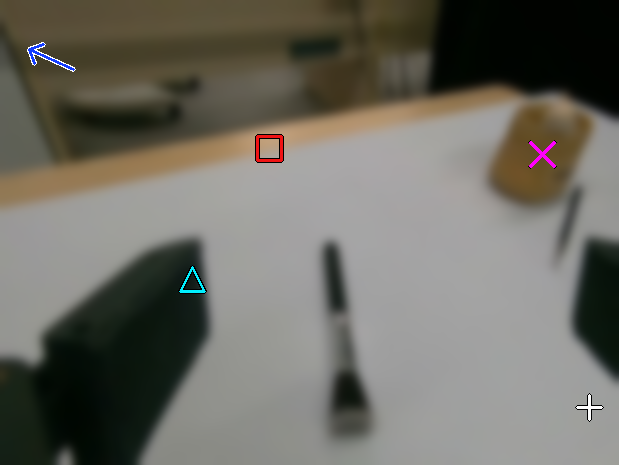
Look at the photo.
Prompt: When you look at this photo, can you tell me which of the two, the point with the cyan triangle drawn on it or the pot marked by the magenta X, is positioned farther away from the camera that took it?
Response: The pot marked by the magenta X

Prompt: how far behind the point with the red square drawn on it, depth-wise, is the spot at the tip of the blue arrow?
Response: About 69.4 cm

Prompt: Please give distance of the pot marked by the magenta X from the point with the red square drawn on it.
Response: About 29.8 cm

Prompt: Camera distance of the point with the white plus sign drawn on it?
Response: About 23.5 cm

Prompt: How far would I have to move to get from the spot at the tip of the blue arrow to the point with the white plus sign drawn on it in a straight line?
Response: About 146.6 cm

